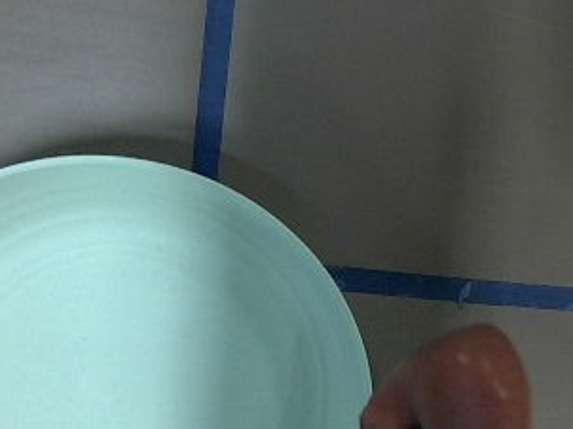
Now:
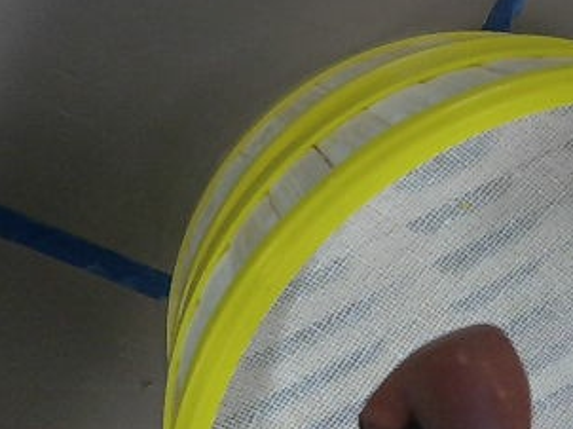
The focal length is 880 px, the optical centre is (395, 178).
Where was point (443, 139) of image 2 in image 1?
out of view
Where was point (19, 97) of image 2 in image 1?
[476, 190]
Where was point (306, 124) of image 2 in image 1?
out of view
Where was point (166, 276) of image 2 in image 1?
out of view
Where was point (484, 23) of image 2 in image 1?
out of view
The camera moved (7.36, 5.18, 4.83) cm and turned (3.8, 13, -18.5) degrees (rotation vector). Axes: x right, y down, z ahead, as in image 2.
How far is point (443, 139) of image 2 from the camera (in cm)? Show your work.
Match in image 1: out of view, so can't triangulate
Depth: about 19.8 cm
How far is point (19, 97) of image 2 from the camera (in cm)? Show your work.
Match in image 1: (476, 190)
Lens distortion: small
Corrected for the turn = (476, 190) rotated by (-3.8, -13, 18.5) degrees = (261, 241)
Disparity in x = 261 - 19 = 242 px
Pixels from centre = 261 - 395 = -134 px
Depth = (focal length * move right - pixels from centre * move ahead) / disparity = (880 * 7.36 - (-134) * 4.83) / 242 = (6476.8 - (-647.22)) / 242 = 7124.02 / 242 = 29.4 cm
